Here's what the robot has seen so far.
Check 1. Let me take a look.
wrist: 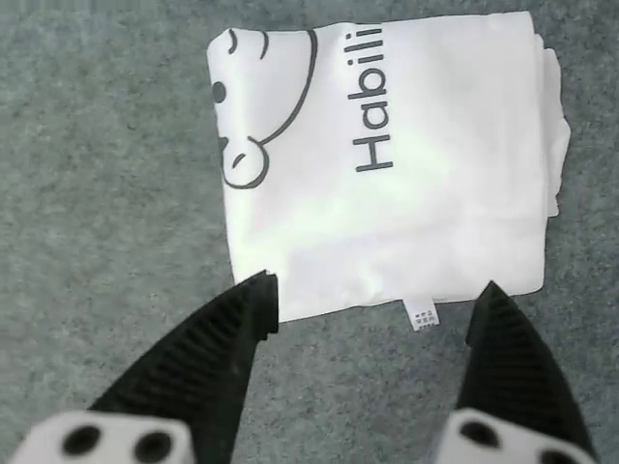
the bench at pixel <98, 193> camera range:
0.240m
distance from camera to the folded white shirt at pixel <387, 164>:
0.216m
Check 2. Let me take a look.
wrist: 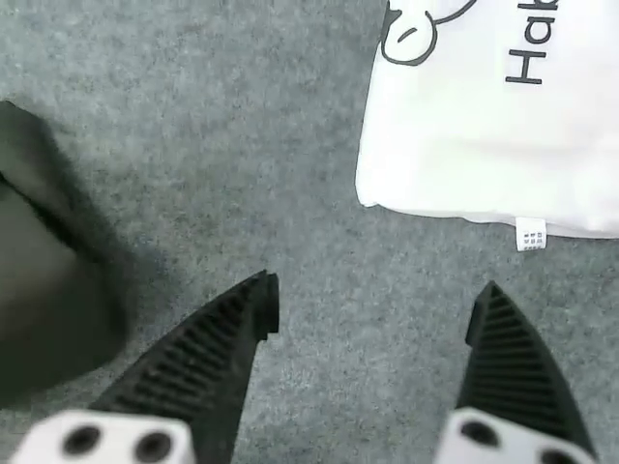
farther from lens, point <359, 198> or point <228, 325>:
point <359, 198>
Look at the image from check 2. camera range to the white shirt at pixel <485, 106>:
0.221m
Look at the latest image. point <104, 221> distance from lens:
0.254m
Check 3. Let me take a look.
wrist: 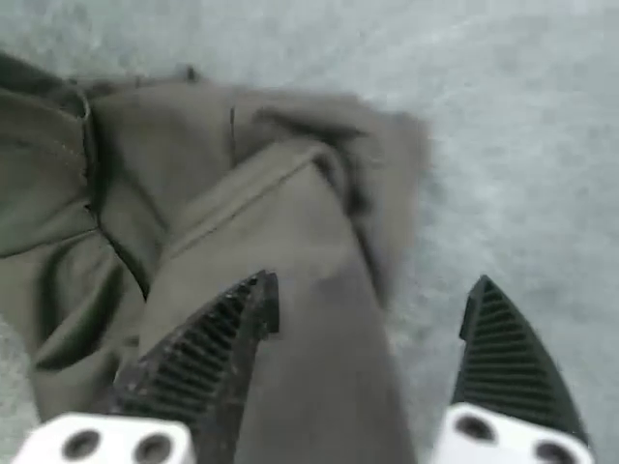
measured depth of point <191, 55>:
0.165m
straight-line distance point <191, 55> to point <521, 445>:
0.157m
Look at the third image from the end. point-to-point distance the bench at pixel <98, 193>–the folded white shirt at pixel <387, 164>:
0.155m
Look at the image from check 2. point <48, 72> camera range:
0.240m
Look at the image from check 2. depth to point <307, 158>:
0.247m
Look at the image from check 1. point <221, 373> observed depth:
0.092m
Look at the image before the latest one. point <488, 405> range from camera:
0.083m
